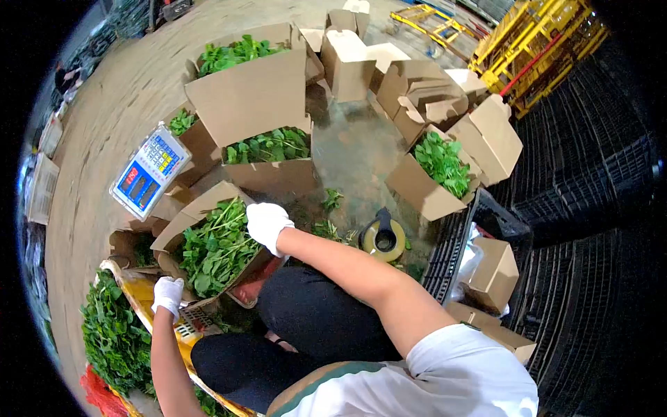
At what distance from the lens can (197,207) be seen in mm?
395

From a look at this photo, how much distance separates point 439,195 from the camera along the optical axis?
0.675 metres

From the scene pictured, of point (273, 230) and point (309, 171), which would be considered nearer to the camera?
point (273, 230)

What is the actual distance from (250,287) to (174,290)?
0.937ft

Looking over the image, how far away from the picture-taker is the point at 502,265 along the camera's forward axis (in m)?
0.506

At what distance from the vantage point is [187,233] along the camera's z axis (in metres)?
0.380

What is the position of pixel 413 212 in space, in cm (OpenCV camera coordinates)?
(28.6, -0.2, 80.6)

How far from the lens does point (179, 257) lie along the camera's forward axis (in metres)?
0.443

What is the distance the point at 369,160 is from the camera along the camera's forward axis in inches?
32.93

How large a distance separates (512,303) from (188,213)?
107.2 cm

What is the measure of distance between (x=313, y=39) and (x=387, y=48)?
37.5 centimetres

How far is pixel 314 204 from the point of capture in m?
0.769

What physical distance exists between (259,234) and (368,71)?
748 mm

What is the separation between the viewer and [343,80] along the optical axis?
2.412 ft

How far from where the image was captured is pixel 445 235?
28.80 inches

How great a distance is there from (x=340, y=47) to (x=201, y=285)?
2.972ft

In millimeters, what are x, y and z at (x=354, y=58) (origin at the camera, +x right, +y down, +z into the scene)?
(52, -584, 646)

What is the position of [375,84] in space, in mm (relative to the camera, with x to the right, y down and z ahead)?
(162, -597, 849)

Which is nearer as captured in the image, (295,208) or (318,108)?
(295,208)

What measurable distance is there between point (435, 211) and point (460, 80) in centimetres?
60.4

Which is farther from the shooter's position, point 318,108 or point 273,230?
point 318,108
